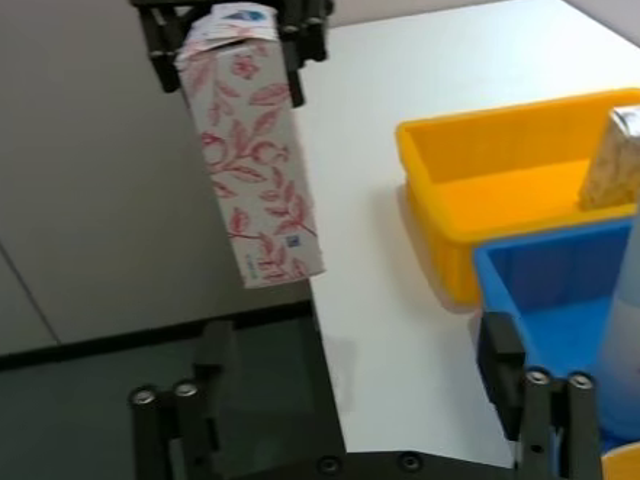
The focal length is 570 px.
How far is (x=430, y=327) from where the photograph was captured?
0.432m

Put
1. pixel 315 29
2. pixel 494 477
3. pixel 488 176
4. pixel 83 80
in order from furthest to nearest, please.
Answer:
pixel 83 80 > pixel 488 176 > pixel 315 29 > pixel 494 477

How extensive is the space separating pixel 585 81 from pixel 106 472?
102.0 cm

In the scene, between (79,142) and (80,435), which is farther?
(80,435)

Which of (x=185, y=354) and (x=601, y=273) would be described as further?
(x=185, y=354)

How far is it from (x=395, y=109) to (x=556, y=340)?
402mm

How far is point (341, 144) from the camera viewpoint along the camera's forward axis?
0.665 meters

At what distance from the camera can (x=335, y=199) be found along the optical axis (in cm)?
58.4

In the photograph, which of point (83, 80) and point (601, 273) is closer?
point (601, 273)

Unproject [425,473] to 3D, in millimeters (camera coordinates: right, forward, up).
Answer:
(21, 112, -47)

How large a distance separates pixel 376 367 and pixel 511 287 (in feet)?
0.365

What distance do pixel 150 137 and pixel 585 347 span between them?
2.564 feet

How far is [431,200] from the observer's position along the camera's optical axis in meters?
0.449

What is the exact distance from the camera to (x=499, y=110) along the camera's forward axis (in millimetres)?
514

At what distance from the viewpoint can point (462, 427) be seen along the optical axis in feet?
1.177

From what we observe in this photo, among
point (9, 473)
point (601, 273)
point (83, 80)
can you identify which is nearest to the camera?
point (601, 273)

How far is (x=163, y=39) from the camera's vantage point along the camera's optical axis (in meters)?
0.259

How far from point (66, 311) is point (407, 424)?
100.0 centimetres

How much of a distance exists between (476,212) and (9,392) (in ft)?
3.735

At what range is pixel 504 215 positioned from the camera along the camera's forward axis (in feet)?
1.684

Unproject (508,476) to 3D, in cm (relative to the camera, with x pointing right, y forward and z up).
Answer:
(3.8, 11.2, -4.8)

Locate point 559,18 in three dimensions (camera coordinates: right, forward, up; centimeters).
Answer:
(36.1, 86.0, 33.5)

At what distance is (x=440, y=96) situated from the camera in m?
0.725
